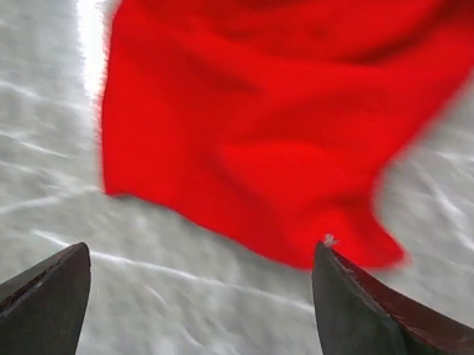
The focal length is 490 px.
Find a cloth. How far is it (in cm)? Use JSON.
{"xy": [293, 38], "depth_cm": 23.9}
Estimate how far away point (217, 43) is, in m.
0.253
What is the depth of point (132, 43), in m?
0.273
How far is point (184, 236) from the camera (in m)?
0.284
